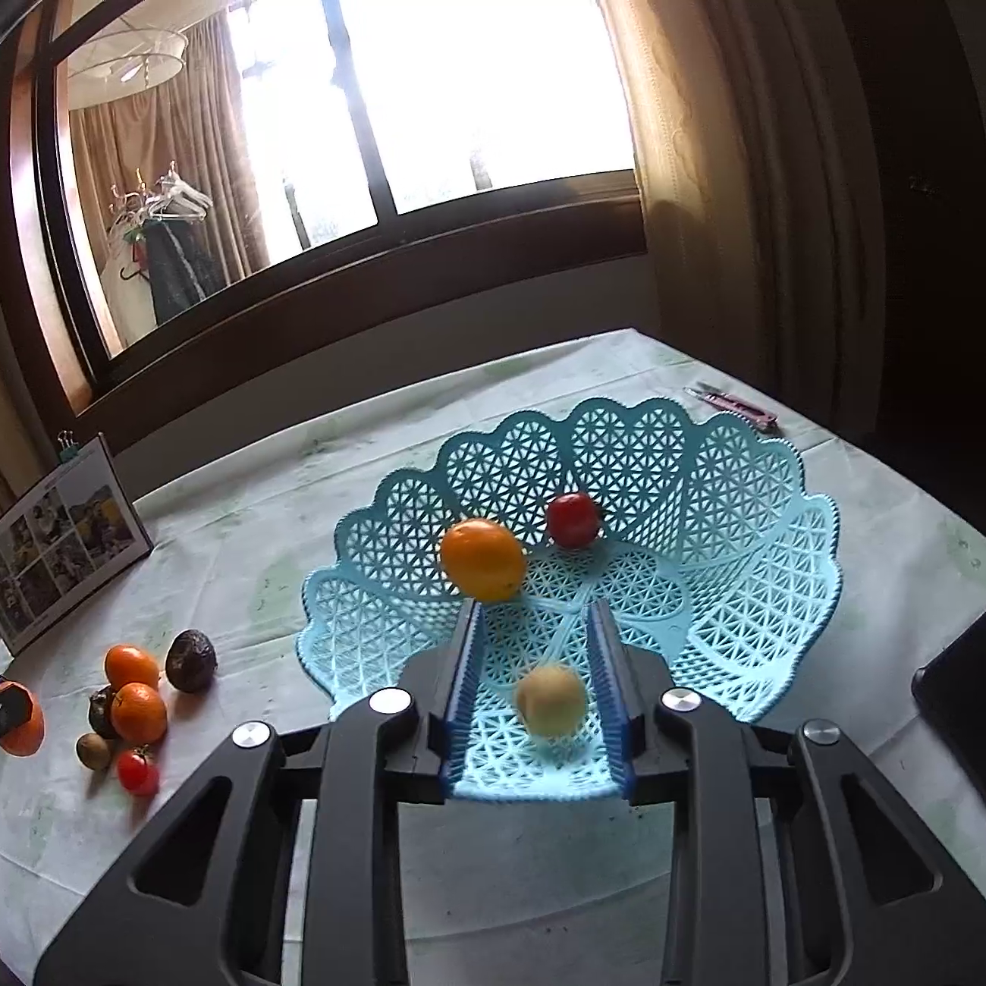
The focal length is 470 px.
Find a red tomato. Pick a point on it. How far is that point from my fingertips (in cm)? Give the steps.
Where the fingertips would meet: at (535, 626), depth ≈ 12.9 cm
Red tomato: at (573, 518), depth ≈ 23.3 cm
Forward = object depth - fingertip depth = 23.3 - 12.9 = 10.4 cm
Right of the fingertips ≈ 2.0 cm
Down from the fingertips ≈ -2.6 cm
Distance = sqrt(forward^2 + right^2 + down^2) = sqrt(10.4^2 + 2.0^2 + (-2.6)^2) = 10.9 cm
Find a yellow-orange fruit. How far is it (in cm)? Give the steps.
Location: (482, 559)
Opposite edges: (438, 549), (526, 571)
Apparent span = sqrt((526 - 438)^2 + (571 - 549)^2) = 91 px
Real span ≈ 4.3 cm
Distance from the camera = focal length * real span / apparent span = 470 * 4.3 / 91 = 22.2 cm
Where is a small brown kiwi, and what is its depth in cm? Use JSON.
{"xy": [552, 699], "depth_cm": 14.1}
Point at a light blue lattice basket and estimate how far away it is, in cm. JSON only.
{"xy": [726, 532], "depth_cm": 20.3}
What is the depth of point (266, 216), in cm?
163.4
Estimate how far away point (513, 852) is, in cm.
12.7
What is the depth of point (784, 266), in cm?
63.6
